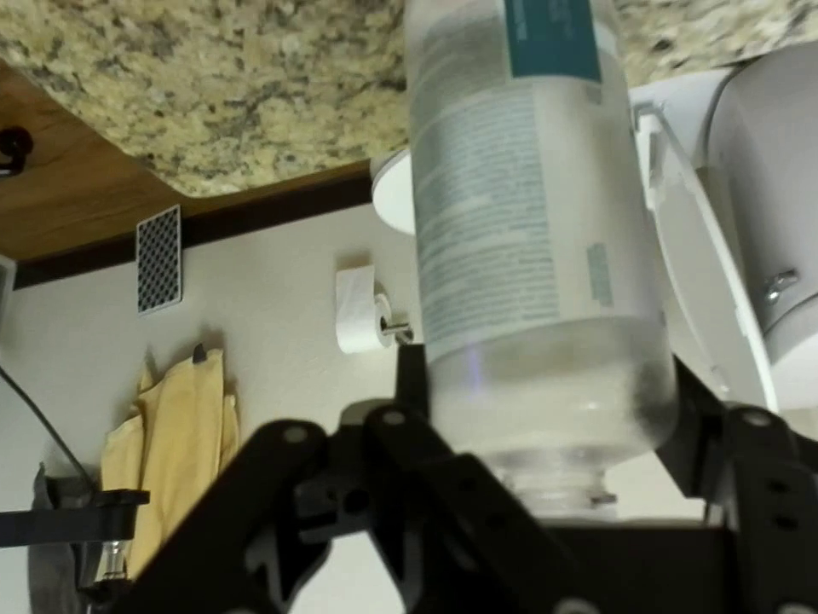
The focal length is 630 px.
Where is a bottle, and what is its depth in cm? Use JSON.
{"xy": [550, 359], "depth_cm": 12.7}
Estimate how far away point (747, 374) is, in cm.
74.2
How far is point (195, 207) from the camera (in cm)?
177.3
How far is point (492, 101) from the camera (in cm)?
14.4
